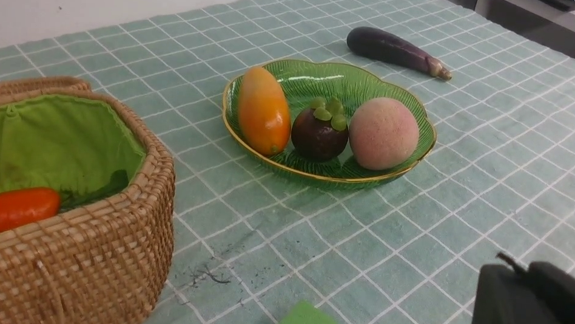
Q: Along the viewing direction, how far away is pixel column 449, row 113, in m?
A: 0.803
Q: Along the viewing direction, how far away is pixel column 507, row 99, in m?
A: 0.862
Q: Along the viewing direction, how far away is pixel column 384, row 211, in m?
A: 0.606
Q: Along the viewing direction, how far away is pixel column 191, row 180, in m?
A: 0.602
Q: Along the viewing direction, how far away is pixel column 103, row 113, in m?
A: 0.461
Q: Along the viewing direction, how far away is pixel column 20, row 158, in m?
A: 0.475
